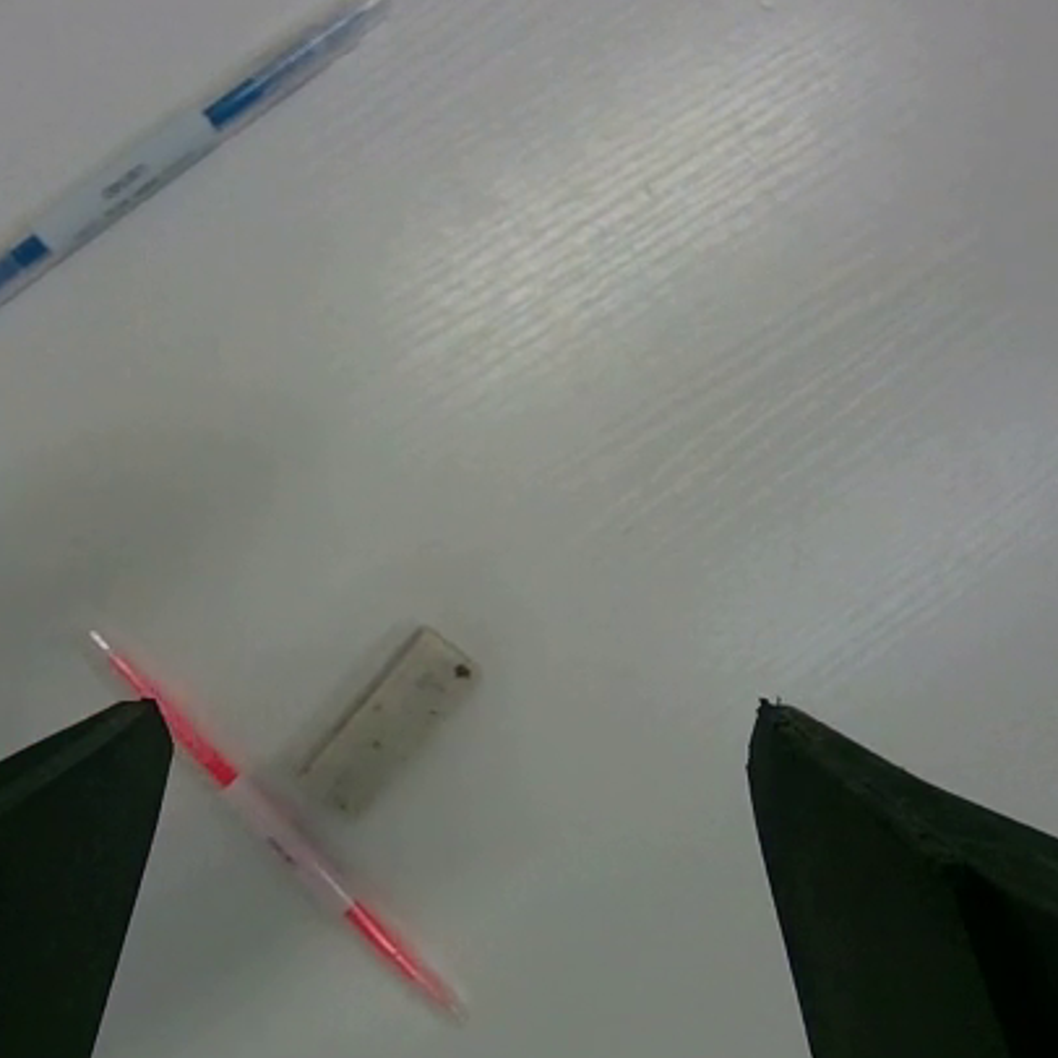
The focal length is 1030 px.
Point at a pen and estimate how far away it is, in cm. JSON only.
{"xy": [267, 819], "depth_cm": 28.0}
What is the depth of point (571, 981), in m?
0.304
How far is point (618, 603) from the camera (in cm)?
28.4
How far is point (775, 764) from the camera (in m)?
0.135
